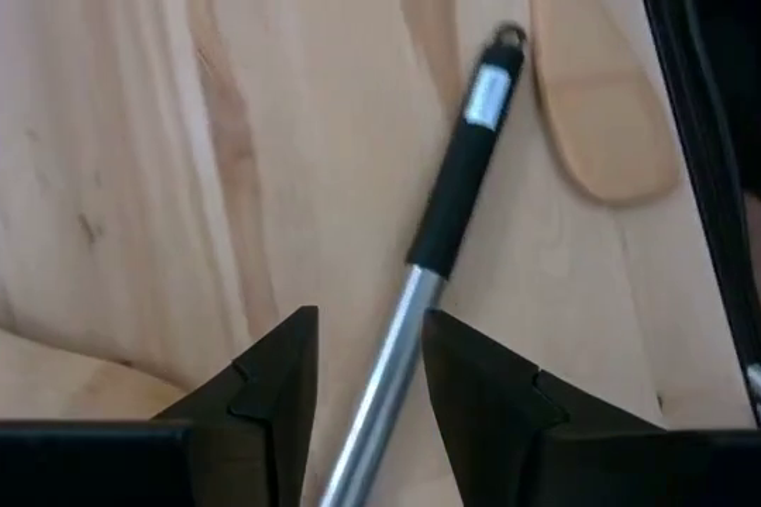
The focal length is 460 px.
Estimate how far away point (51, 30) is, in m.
0.179
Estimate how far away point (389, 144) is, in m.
0.208
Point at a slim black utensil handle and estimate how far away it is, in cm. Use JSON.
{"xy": [486, 103], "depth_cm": 20.9}
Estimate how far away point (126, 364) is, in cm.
17.5
